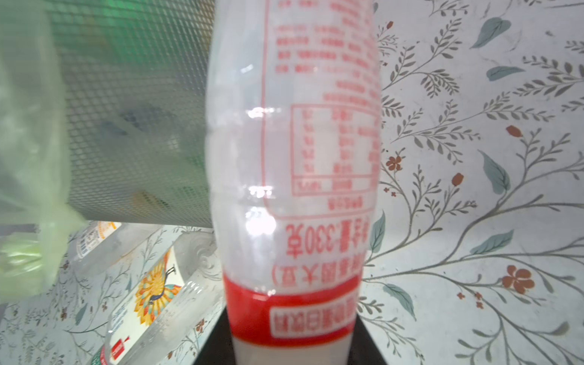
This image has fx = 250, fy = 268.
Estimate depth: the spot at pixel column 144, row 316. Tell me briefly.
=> About 9.0 inches from the camera.
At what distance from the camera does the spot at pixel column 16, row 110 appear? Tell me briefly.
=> Estimated at 3.3 inches.
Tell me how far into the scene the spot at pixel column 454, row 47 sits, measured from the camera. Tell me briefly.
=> Somewhere near 8.6 inches.
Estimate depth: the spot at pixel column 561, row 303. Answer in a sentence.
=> Its depth is about 6.2 inches.
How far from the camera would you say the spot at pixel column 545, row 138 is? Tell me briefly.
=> 6.9 inches, roughly.
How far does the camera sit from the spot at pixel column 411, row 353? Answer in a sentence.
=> It's roughly 7.4 inches from the lens.
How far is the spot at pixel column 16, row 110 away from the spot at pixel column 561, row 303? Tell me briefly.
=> Straight line: 11.0 inches.
